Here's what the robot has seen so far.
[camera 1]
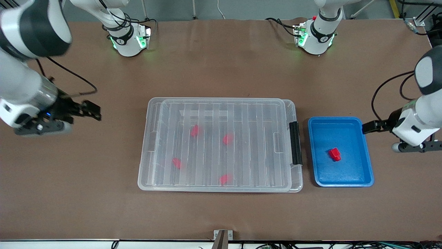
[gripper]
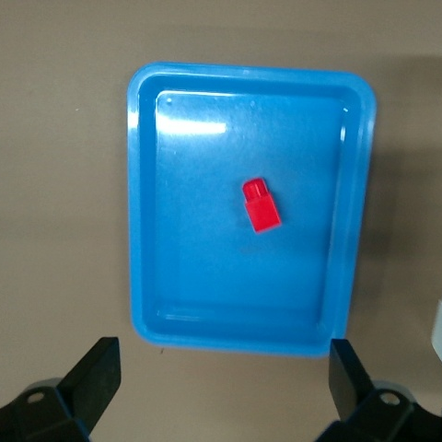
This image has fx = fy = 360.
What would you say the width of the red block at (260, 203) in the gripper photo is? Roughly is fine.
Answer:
approx. 3 centimetres
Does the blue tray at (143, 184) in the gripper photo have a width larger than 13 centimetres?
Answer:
yes
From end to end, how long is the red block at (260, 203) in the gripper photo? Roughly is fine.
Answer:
approx. 6 centimetres
